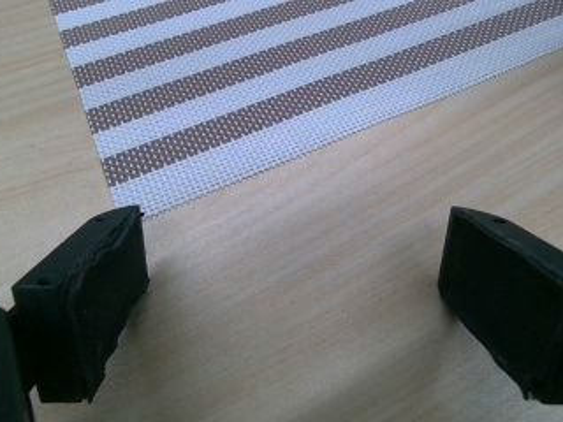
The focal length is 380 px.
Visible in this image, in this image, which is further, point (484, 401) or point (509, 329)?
point (484, 401)

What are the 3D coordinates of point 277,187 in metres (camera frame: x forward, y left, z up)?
(0.118, 0.002, 0.007)

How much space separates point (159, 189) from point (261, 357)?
5.8cm

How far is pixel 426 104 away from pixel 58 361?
0.430 ft

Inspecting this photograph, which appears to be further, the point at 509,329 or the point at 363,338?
the point at 363,338

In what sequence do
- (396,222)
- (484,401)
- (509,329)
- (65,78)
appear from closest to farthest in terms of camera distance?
1. (509,329)
2. (484,401)
3. (396,222)
4. (65,78)

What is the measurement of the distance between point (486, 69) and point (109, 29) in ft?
0.479

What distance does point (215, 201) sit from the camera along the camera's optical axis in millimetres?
114

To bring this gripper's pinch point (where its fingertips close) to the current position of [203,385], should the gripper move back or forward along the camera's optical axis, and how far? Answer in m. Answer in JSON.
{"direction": "back", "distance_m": 0.023}

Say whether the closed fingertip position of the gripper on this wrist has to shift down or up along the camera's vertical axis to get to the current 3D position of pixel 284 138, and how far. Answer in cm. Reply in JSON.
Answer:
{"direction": "up", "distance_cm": 3.2}

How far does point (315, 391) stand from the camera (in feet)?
0.301

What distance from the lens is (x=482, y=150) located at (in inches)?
5.04

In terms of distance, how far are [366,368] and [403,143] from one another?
0.237 feet

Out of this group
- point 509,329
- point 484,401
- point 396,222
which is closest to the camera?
point 509,329

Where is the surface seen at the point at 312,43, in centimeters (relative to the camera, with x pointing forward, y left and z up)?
(14.9, -1.2, 6.5)

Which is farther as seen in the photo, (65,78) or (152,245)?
(65,78)

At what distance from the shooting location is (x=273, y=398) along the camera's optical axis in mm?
90

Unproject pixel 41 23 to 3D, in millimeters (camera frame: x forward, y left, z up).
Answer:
(148, 97, 76)

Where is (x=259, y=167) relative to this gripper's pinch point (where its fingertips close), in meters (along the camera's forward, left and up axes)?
(0.006, 0.011, 0.021)

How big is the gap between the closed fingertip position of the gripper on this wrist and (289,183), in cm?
1.7

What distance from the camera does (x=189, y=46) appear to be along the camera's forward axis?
145mm

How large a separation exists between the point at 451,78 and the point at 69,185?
0.137 meters

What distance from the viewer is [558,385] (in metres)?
0.064

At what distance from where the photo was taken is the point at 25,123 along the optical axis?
4.89 inches

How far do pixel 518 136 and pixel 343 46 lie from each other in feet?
0.228

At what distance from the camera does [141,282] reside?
0.093 m

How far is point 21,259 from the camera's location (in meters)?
0.102
